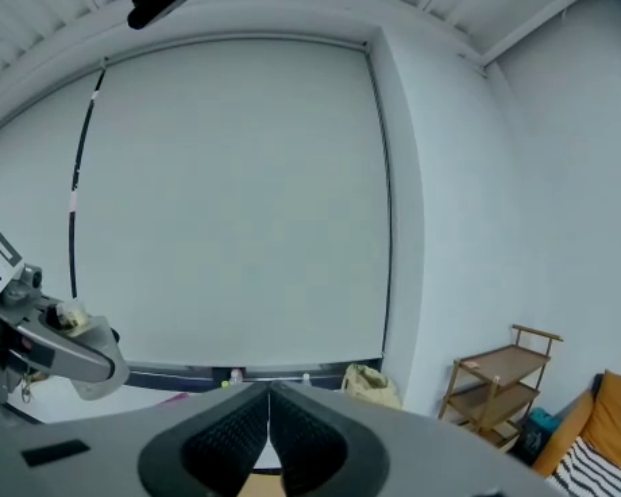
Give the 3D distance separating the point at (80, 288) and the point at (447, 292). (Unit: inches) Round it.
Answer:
About 73 inches.
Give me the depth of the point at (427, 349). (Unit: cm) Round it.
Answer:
I'd say 87 centimetres.
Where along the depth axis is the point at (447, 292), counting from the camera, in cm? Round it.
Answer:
The camera is 91 centimetres from the point at (447, 292).
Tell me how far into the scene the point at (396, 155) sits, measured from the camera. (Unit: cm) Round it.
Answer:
About 108 centimetres from the camera.
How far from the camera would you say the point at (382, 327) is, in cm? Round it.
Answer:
It's 105 centimetres away.
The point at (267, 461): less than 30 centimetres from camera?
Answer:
no
